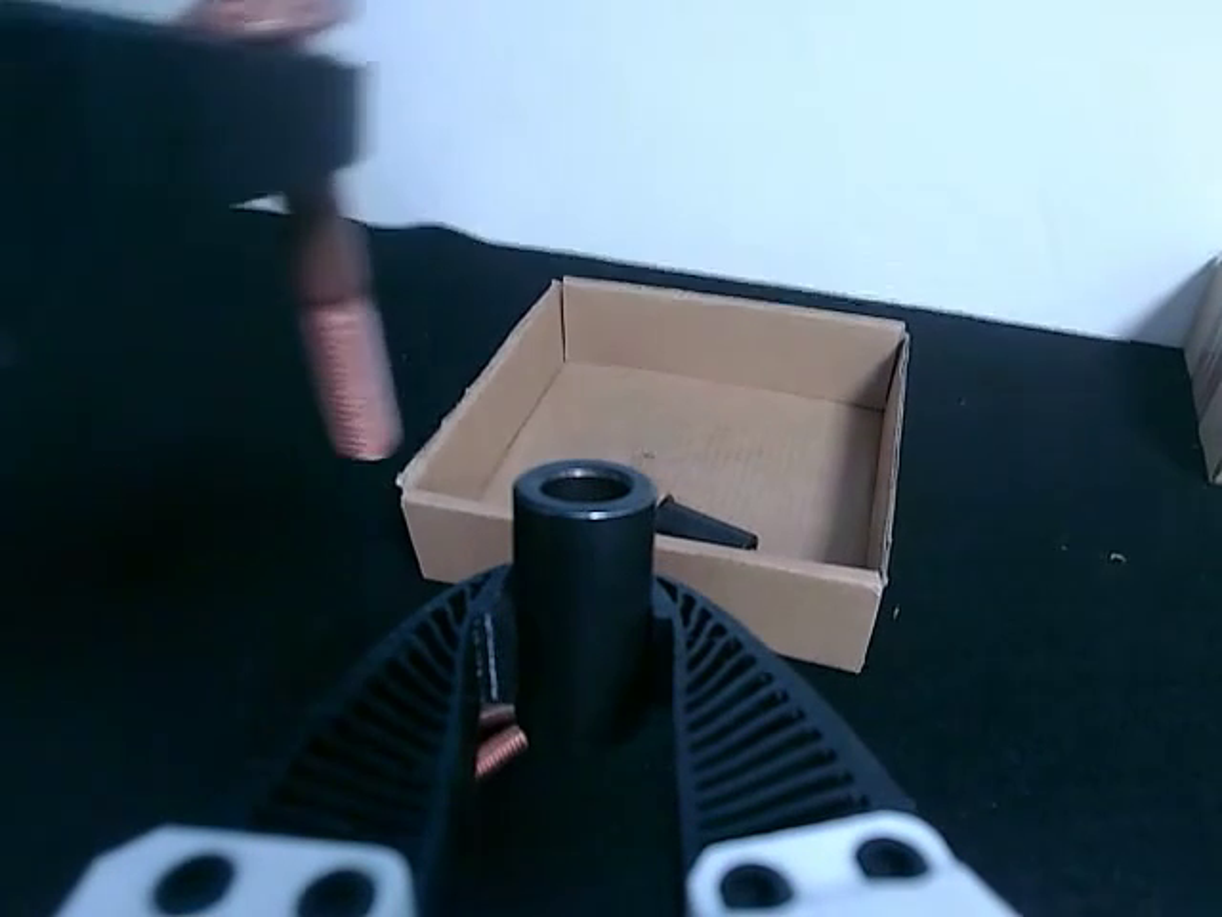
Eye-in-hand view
The object referred to as the black sleeve is roughly 4 cm long.
In reality, the black sleeve is 2 cm wide.
